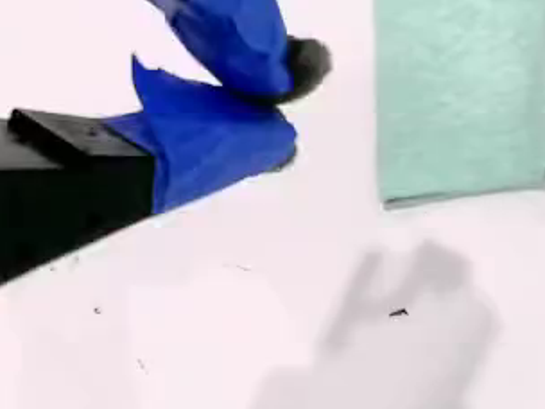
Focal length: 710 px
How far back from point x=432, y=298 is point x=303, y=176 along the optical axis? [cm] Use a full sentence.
Behind point x=432, y=298, at a greater camera distance, sits point x=303, y=176, by 2.9cm.

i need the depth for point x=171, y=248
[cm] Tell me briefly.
The picture puts point x=171, y=248 at a depth of 21.5cm.

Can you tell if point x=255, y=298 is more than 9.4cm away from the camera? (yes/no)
yes

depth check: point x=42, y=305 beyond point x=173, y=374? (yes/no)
yes

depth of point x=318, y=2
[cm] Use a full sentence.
Relative to the camera, point x=318, y=2 sits at a depth of 19.2cm.

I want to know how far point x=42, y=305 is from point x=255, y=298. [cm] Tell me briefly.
Between point x=42, y=305 and point x=255, y=298, the distance is 9.4cm.

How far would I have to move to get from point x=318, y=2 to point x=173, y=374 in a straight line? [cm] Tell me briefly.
From point x=318, y=2 to point x=173, y=374 it is 11.3cm.

